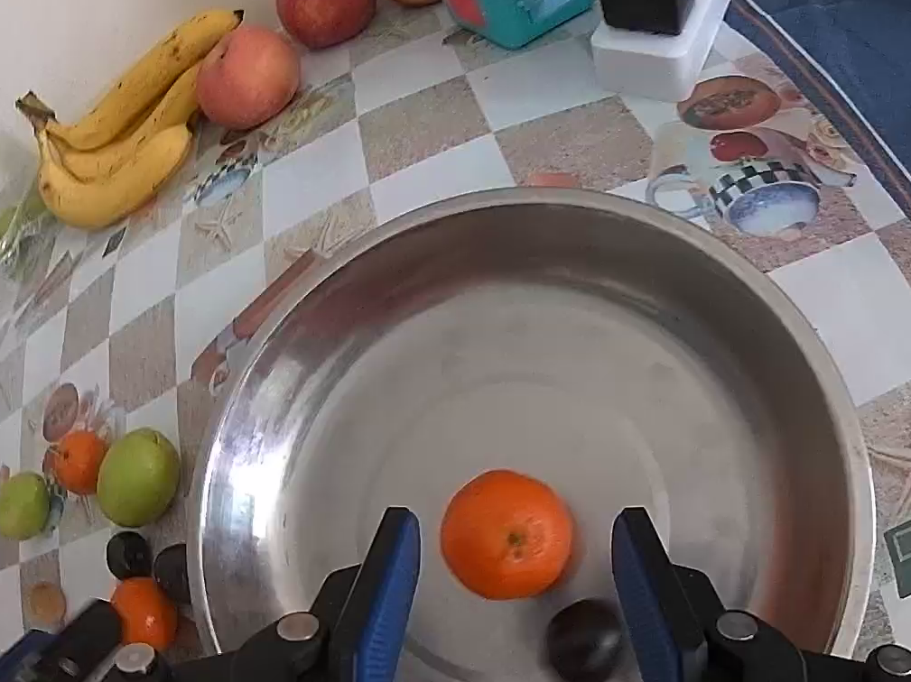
The real width of the orange located at x=506, y=536 is roughly 0.041 meters.
From the steel bowl located at x=566, y=336 to the orange located at x=506, y=536 it is 0.082 meters.
